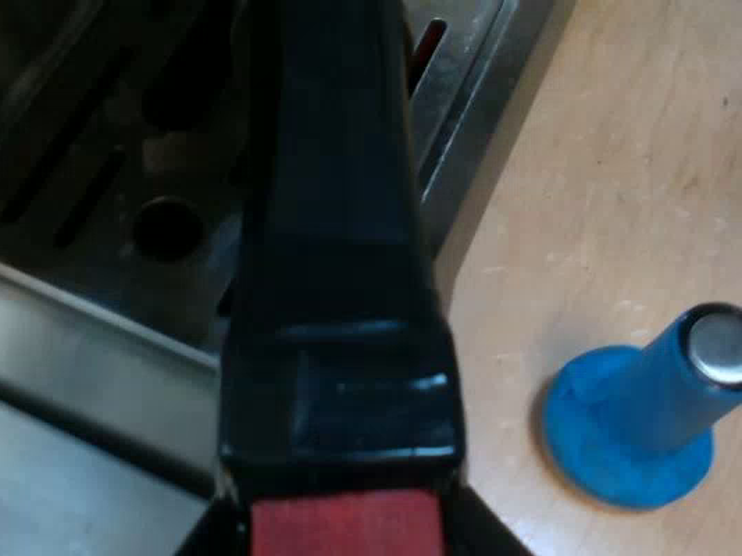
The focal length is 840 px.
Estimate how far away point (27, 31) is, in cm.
23.3
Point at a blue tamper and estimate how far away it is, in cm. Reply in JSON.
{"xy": [645, 417], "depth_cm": 22.7}
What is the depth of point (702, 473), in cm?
25.0
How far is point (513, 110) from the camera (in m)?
0.261
